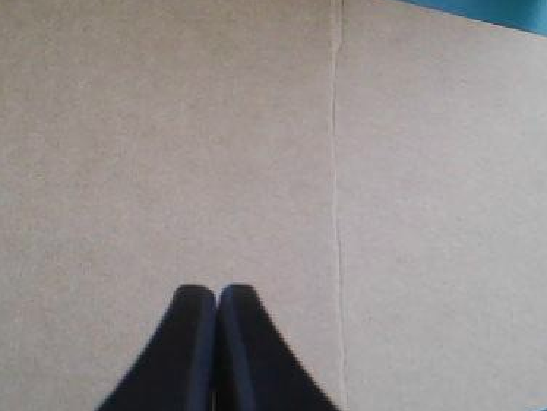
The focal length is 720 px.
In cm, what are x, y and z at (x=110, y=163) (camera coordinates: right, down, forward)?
(-5.9, -1.5, 25.6)

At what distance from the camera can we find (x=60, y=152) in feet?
0.84

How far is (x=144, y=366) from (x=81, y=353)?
0.488ft

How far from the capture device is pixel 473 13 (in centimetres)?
28.4

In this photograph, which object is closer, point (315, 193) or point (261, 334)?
point (261, 334)

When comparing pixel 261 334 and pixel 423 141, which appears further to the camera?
pixel 423 141

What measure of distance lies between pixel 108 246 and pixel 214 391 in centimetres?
15.1

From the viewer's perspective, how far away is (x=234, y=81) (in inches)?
10.62

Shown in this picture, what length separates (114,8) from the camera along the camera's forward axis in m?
0.28

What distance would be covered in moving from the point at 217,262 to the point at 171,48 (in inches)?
3.47

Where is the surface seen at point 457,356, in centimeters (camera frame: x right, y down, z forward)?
(5.6, 4.6, 23.4)

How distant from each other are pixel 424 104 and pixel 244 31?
7.4 cm

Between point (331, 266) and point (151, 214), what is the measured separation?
0.06 metres

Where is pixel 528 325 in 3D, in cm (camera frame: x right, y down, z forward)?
(7.9, 3.7, 23.9)

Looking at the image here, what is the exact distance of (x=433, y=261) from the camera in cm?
24.6

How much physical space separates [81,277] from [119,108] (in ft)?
0.21

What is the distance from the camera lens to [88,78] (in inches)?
10.58

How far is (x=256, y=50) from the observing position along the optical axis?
0.902 feet

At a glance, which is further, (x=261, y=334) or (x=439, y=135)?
(x=439, y=135)

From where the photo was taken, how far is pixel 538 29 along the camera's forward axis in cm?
28.1

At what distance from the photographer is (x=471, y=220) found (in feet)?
0.82
